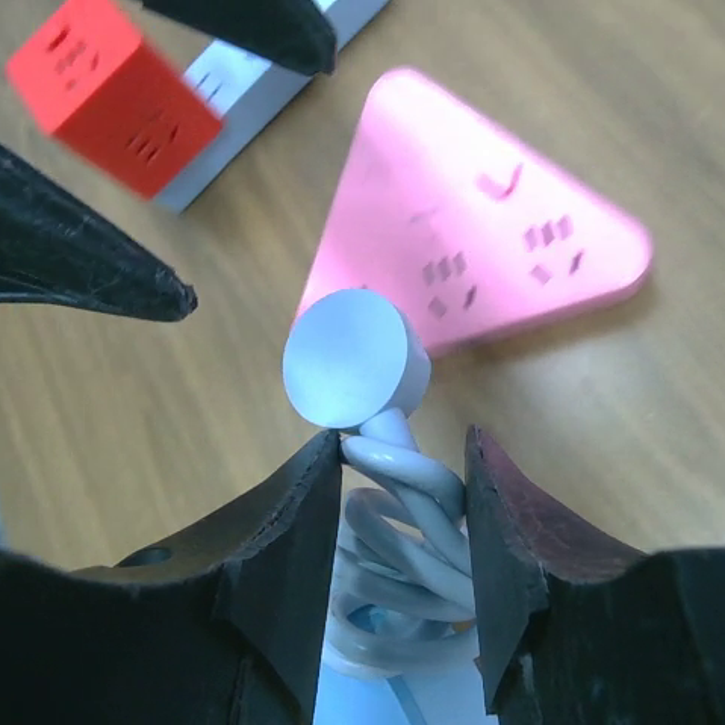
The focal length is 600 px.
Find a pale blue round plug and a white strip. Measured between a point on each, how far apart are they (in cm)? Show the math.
Pale blue round plug: at (354, 362), depth ≈ 14.8 cm
White strip: at (248, 82), depth ≈ 30.6 cm
Gap in the image plane ≈ 16.3 cm
Depth gap = 30.6 − 14.8 = 15.8 cm
Distance = √(gap in the image plane² + depth gap²) = √(16.3² + 15.8²) = 22.7 cm
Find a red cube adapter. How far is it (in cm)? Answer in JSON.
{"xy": [112, 112], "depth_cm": 26.2}
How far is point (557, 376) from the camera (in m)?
0.245
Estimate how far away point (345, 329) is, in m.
0.151
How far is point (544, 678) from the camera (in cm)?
6.2
